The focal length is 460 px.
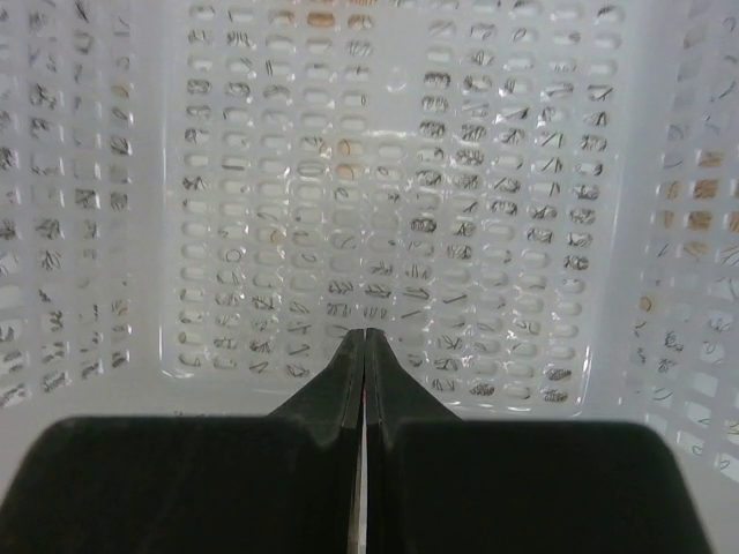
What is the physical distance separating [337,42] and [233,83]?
0.046 metres

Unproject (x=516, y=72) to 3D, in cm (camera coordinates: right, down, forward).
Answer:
(5.9, -8.4, 18.0)

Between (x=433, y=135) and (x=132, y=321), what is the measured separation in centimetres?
15.2

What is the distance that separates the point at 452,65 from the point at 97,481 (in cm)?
18.7

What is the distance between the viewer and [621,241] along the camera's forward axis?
187 millimetres

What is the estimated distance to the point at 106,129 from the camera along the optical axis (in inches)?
7.09

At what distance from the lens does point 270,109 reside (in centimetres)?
18.6

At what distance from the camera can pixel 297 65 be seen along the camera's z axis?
183 mm

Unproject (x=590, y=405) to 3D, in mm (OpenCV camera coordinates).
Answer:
(97, 54, 197)

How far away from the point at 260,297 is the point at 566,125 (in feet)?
0.478

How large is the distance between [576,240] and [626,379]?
0.212ft

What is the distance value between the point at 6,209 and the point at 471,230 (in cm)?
16.8

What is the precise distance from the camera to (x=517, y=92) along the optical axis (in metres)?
0.181

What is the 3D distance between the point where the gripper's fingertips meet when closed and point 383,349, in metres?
0.028

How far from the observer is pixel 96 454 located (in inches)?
1.26

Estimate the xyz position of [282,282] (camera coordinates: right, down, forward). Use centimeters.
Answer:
(-3.8, 0.0, 19.6)

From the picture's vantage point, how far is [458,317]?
0.638 feet

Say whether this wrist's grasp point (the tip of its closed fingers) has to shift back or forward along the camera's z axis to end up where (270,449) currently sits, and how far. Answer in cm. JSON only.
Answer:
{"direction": "back", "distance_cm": 11.7}

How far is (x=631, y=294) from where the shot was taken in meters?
0.190

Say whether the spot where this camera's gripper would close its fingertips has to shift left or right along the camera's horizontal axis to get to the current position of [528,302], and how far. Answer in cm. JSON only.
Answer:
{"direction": "right", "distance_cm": 6.9}

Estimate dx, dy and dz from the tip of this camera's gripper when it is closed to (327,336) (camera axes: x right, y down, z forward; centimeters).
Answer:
(-1.7, 0.5, 4.9)

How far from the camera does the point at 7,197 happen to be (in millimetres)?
148
